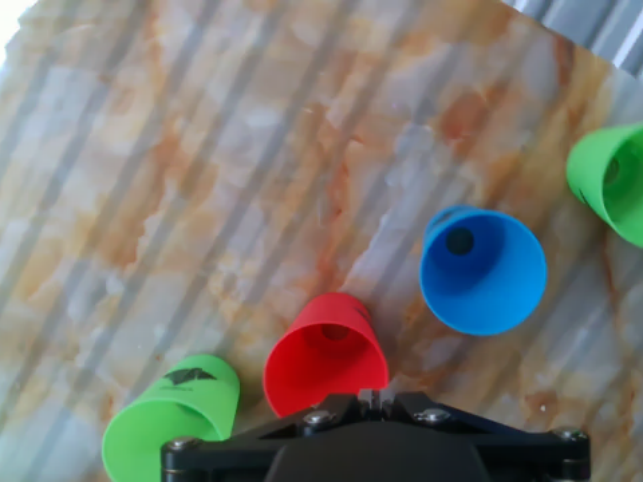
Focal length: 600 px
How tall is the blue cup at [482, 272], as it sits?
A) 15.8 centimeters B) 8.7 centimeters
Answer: B)
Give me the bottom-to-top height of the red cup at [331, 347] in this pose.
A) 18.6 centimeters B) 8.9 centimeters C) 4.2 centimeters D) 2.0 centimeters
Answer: B)
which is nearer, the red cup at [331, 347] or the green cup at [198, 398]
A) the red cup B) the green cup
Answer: B)
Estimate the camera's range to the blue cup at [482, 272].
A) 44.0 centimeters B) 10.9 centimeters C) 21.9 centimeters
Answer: A)
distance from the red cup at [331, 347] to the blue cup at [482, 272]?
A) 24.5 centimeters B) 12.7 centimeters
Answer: B)
